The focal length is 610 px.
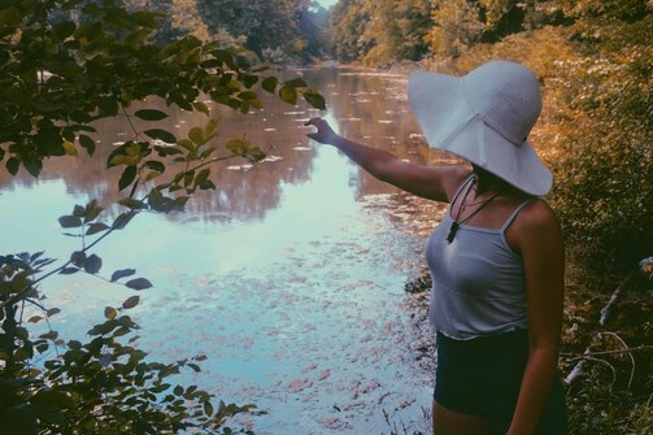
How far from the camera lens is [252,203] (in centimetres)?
1036

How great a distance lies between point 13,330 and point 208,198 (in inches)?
371

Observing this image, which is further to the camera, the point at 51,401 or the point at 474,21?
the point at 474,21

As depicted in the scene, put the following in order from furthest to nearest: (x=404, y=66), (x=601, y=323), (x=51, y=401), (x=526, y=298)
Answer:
1. (x=404, y=66)
2. (x=601, y=323)
3. (x=526, y=298)
4. (x=51, y=401)

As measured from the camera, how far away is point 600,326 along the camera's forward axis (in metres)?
5.18

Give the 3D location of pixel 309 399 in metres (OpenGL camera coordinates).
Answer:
(-0.13, -1.43, -4.82)

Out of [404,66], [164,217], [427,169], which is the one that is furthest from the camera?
[404,66]

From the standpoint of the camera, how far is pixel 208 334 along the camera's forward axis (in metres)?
5.87

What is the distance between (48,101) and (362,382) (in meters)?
4.00

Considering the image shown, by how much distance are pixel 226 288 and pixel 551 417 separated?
18.2 feet

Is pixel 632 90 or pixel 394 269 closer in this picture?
pixel 632 90

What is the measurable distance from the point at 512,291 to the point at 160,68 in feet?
3.61

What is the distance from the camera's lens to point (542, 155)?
7394 millimetres

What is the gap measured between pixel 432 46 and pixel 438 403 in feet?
104

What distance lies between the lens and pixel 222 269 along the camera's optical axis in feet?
24.5

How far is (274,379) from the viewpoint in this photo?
511cm

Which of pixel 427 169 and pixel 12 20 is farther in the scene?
pixel 427 169

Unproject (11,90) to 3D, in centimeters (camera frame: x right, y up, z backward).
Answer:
(-74, 30, -146)

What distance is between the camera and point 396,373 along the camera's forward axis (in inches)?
202

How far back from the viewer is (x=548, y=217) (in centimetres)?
154

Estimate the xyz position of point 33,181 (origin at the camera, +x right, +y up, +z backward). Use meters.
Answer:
(-5.63, 0.70, -11.92)

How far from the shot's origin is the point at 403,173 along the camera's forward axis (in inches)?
85.4

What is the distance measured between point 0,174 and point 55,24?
1201cm
